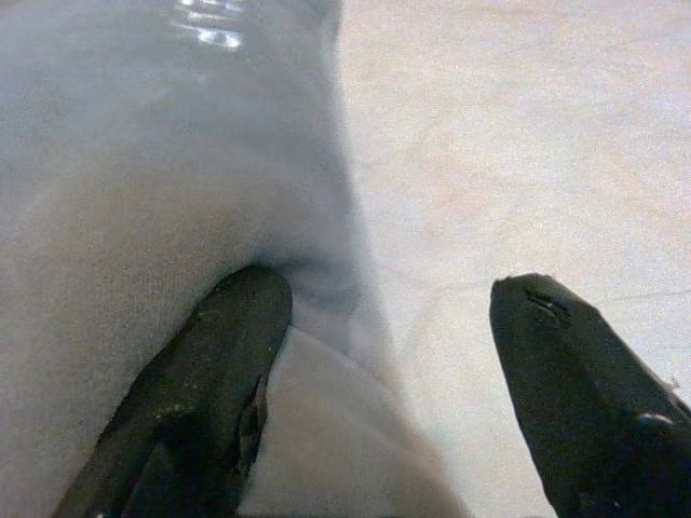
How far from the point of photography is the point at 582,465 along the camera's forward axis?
6.6 centimetres

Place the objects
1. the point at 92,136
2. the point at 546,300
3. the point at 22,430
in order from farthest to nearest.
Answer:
the point at 92,136 → the point at 546,300 → the point at 22,430

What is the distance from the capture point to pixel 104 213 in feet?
0.260

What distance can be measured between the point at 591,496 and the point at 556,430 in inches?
0.40

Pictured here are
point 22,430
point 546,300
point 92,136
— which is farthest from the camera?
point 92,136

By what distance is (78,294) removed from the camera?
2.68 inches

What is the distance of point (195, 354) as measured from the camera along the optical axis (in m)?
0.066

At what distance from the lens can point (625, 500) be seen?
6.0 cm

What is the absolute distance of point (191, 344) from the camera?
0.068 m

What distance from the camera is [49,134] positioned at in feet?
0.339

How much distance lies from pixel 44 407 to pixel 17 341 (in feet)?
0.036

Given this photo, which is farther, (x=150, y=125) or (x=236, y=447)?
(x=150, y=125)

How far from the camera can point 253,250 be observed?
0.093 meters

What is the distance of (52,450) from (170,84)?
10.0 centimetres

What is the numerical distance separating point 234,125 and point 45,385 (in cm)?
7.9

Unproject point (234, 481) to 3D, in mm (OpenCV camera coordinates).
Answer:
(-17, 33, 67)

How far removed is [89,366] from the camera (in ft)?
0.208

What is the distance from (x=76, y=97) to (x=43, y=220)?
0.054m

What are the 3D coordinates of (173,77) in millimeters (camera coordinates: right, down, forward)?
(-51, -53, 127)

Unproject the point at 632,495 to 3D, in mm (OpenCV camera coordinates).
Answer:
(38, 31, 60)

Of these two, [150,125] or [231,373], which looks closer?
[231,373]

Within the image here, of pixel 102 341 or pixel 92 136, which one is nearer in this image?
pixel 102 341
